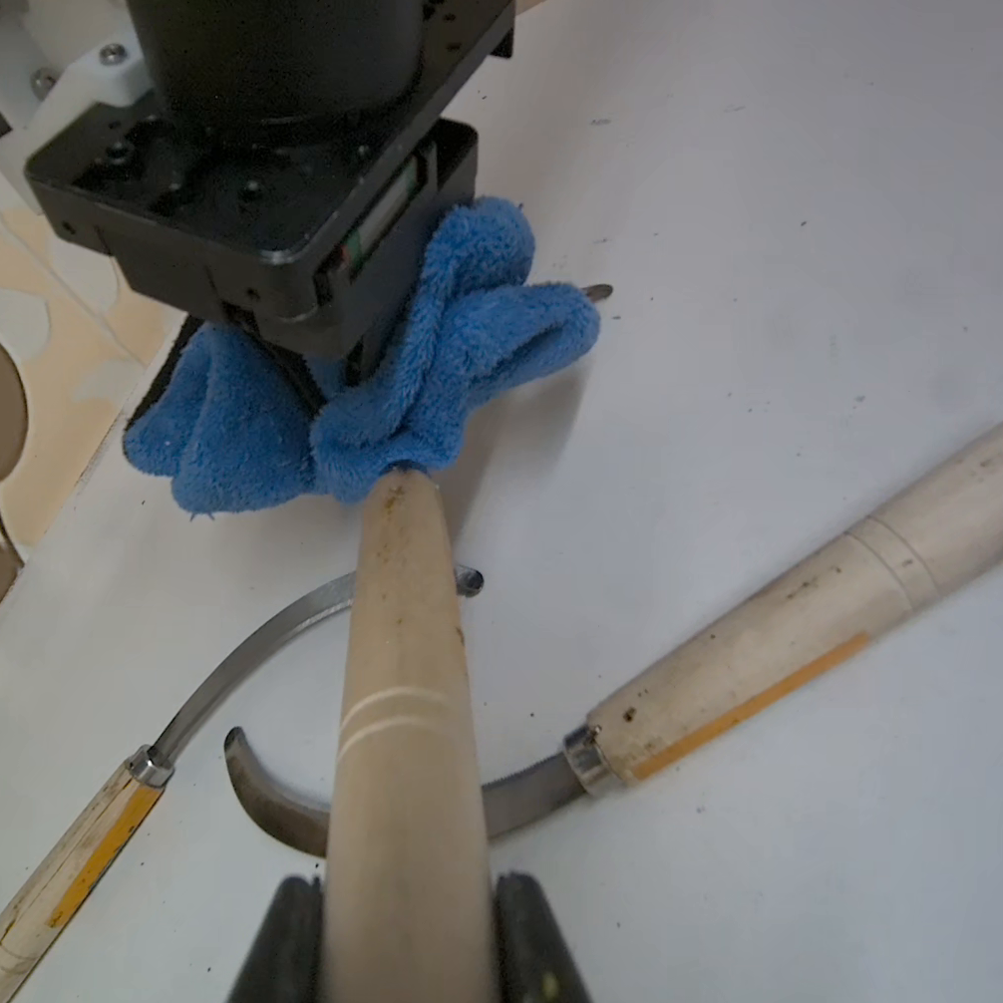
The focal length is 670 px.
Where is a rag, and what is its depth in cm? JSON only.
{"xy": [448, 370], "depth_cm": 17.9}
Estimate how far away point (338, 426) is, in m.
0.20
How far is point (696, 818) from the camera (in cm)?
16.7
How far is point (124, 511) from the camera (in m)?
0.46
